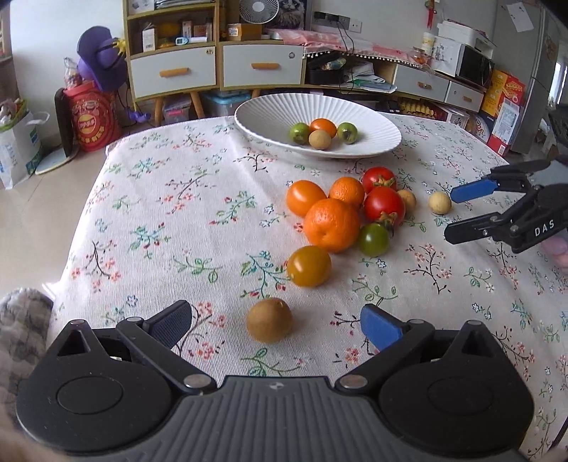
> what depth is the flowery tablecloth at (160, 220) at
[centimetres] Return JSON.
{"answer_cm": 22.2}
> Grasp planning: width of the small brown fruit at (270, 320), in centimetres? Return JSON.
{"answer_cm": 2.8}
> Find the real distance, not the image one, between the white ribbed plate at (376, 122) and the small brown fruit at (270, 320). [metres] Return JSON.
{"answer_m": 0.313}
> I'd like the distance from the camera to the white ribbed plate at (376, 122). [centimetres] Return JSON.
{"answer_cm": 32.3}
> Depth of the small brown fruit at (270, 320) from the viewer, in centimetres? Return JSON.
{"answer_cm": 14.2}
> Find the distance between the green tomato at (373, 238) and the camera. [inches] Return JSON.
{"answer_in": 7.5}
